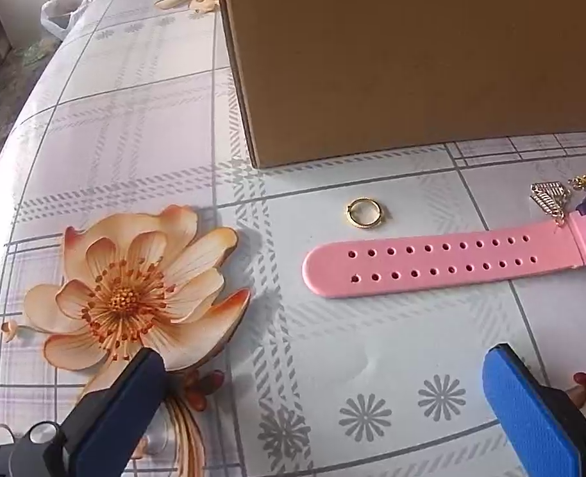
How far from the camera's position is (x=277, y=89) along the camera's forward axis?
12.5cm

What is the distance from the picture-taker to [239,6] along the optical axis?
0.319 feet

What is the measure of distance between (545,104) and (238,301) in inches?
6.05

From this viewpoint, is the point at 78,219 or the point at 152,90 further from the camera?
the point at 152,90

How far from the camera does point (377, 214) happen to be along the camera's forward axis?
5.74 inches

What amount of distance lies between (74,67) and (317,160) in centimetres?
19.6

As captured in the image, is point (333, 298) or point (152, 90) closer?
point (333, 298)

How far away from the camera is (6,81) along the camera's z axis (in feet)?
3.863

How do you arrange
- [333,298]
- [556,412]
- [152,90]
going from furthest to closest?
[152,90], [333,298], [556,412]

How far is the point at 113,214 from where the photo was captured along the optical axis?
153 mm

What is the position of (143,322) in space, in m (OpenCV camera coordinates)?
(-0.052, 0.028, 0.126)

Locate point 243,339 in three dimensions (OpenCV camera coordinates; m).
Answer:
(-0.016, 0.032, 0.123)

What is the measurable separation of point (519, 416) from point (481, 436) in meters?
0.026

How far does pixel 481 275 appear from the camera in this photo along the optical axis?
126 millimetres

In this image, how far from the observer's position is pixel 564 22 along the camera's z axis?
0.334 feet

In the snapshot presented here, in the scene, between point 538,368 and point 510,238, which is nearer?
point 538,368

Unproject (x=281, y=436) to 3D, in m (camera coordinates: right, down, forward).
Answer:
(-0.004, 0.058, 0.106)

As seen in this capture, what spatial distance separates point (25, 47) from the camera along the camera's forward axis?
1.304m

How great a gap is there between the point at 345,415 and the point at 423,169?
0.335ft

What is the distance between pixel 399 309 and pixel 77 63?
26.0 centimetres

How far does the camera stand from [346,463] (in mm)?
100

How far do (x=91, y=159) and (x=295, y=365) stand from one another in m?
0.136

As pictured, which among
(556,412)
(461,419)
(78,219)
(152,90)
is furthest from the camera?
(152,90)
